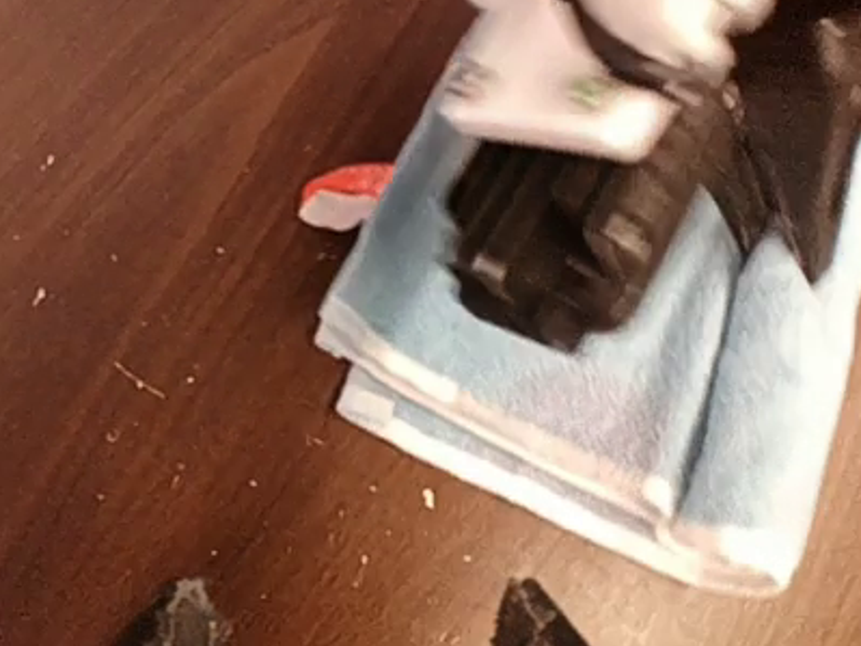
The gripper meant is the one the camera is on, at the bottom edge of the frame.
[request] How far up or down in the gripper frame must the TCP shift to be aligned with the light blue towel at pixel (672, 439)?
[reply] It's 26mm down.
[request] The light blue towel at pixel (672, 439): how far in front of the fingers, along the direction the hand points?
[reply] Approx. 66mm.
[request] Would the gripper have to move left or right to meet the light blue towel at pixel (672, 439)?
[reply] Confirmed: right.
